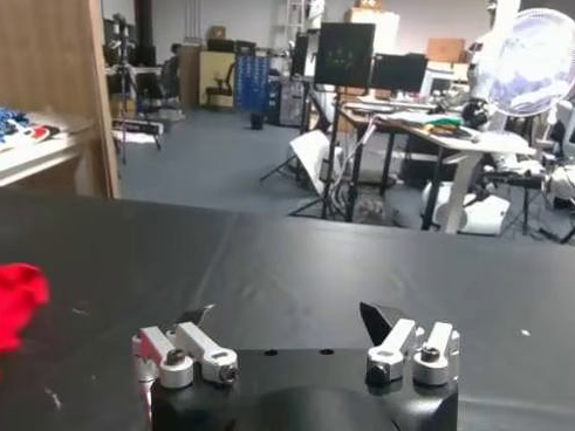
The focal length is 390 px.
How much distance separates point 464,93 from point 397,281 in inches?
109.51

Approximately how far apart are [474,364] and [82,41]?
149.1 centimetres

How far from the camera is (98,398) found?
28.1cm

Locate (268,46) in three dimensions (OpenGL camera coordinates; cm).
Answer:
(-33.0, 292.7, -672.0)

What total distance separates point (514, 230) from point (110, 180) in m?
2.722

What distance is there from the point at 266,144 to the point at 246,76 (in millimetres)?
2652

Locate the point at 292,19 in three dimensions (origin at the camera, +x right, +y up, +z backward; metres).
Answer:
(0.073, 3.269, -6.485)

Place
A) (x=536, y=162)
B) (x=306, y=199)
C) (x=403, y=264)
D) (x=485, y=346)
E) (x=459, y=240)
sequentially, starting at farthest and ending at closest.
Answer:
(x=306, y=199) > (x=536, y=162) > (x=459, y=240) > (x=403, y=264) > (x=485, y=346)

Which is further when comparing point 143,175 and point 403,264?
point 143,175

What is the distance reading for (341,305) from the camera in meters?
0.425

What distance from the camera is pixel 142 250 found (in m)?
0.497

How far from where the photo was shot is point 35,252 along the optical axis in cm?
46.9

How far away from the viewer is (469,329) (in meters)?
0.406

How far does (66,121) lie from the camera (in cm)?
111.7

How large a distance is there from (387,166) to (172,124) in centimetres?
337.6

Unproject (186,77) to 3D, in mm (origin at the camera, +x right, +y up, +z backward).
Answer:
(-1784, 2428, -6796)

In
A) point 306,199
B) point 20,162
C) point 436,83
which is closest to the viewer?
point 20,162

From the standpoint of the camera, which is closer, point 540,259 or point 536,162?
point 540,259

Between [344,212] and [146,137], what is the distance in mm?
2886

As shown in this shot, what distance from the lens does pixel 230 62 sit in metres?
6.791

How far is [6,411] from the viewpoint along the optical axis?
0.262 m

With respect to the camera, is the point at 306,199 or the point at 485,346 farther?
the point at 306,199

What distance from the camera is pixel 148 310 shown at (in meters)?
0.382
